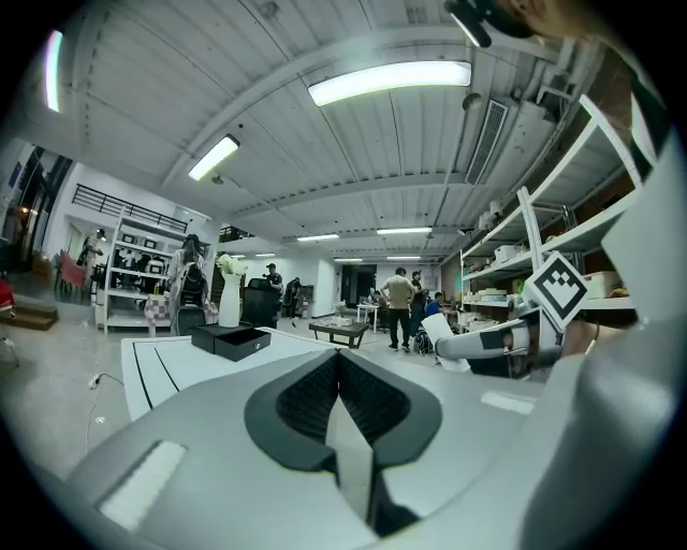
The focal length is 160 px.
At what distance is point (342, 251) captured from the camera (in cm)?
560.9

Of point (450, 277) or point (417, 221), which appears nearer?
point (417, 221)

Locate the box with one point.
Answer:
(231,342)

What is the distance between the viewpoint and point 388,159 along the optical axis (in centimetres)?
195.6

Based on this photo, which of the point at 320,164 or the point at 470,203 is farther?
the point at 470,203

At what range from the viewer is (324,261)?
5.249m

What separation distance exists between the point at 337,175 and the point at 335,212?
124.6cm

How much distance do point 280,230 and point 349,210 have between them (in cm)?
249.7

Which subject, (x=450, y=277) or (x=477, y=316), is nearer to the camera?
(x=477, y=316)

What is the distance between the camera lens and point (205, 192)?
2.728 metres

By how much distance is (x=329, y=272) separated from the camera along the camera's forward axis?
5.299 metres

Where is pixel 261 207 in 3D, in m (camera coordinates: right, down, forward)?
(-1.770, -1.470, 3.356)

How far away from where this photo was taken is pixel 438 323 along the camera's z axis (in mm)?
186

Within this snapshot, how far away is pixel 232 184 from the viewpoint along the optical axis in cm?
255.7

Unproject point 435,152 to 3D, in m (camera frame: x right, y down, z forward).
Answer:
(1.273, -1.586, 1.653)

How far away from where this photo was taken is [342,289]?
5.291 meters

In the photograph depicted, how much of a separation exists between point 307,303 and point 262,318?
3.007 m

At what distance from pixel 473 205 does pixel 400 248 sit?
2495mm
